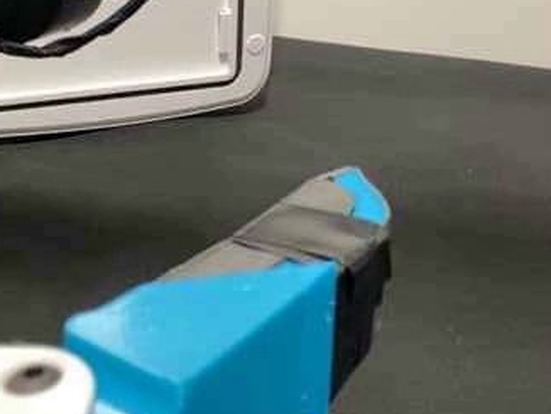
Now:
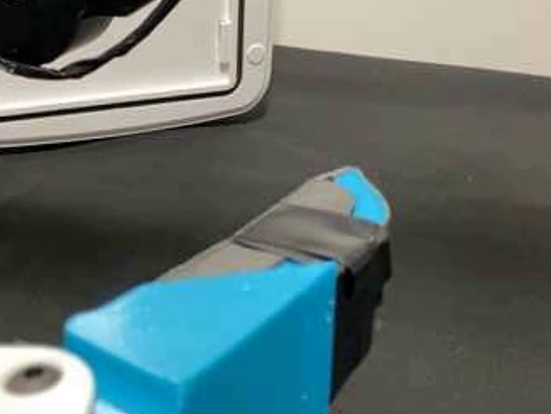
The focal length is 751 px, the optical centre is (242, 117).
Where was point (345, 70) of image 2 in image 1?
[345, 61]
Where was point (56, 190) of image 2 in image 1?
[54, 180]
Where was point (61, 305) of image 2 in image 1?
[59, 294]
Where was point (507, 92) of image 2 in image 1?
[508, 84]
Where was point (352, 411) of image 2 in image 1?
[352, 401]
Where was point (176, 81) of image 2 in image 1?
[175, 72]
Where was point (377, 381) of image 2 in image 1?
[377, 371]
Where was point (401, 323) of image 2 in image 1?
[401, 314]
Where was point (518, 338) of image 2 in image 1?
[518, 329]
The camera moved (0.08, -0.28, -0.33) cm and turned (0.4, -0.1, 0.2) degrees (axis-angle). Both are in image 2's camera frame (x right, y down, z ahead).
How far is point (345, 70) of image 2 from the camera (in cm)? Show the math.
Same point in image 1: (345, 61)
Lens distortion: small
Corrected for the turn = (345, 61) rotated by (-0.4, 0.1, -0.2) degrees = (346, 66)
Parallax in y = 66 - 70 = -4 px, too small to triangulate
Depth: about 76.9 cm
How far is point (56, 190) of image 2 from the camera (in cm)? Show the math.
Same point in image 1: (54, 180)
Lens distortion: small
Corrected for the turn = (54, 180) rotated by (-0.4, 0.1, -0.2) degrees = (56, 186)
Parallax in y = 186 - 190 = -4 px, too small to triangulate
Depth: about 51.6 cm
